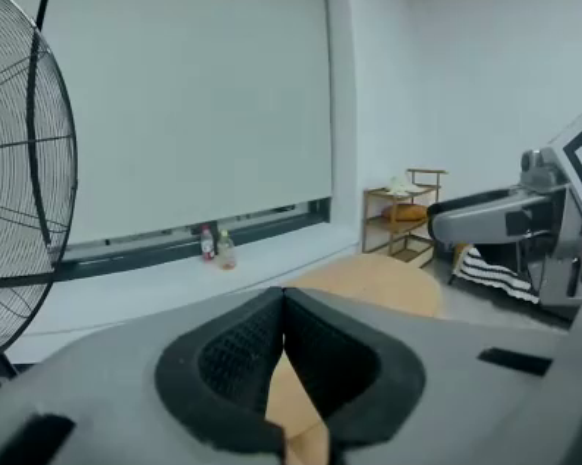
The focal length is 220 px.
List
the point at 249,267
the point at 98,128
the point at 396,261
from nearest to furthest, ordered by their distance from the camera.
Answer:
the point at 98,128, the point at 396,261, the point at 249,267

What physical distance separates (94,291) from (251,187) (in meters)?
1.01

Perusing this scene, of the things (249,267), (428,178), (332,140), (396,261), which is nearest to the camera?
(396,261)

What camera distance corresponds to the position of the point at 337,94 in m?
1.34

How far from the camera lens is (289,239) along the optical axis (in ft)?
5.00

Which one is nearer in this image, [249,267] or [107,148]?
[107,148]

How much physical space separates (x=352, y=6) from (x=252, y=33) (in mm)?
765

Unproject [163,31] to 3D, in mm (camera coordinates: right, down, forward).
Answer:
(-621, -929, 685)

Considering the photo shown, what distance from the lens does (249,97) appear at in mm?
1059

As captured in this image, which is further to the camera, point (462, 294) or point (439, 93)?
point (439, 93)

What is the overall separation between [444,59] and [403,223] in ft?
5.19

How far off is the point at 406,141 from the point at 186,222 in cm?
182.5

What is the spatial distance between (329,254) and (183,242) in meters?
0.93

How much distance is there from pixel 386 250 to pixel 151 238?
69.93 inches

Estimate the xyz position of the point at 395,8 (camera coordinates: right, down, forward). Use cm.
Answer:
(95.4, -187.2, 120.2)

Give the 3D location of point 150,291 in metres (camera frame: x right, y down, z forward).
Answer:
(-0.672, 0.310, 0.982)

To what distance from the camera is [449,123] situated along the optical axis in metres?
1.62

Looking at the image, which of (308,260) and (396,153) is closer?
(308,260)

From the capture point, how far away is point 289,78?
1.15m

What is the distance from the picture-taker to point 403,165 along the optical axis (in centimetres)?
175.6

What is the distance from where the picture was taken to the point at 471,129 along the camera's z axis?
1.50 metres

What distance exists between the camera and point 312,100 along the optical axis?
1.30 m

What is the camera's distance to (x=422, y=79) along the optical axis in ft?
5.32
